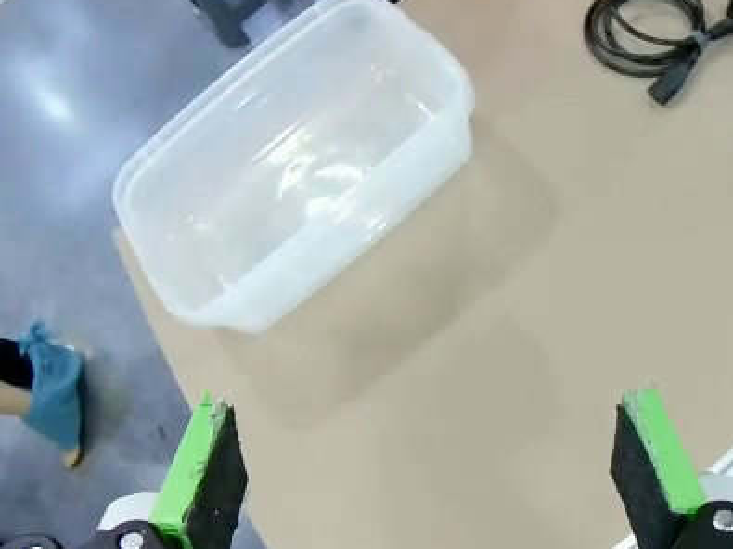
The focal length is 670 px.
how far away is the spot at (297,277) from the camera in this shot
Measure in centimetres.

That's 59.0 centimetres.

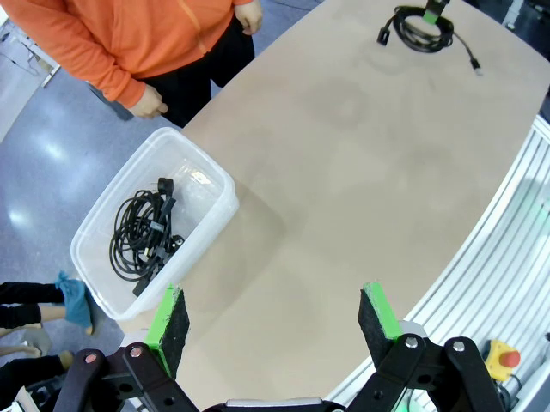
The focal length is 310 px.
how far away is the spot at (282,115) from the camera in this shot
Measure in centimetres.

That's 62.6 centimetres.

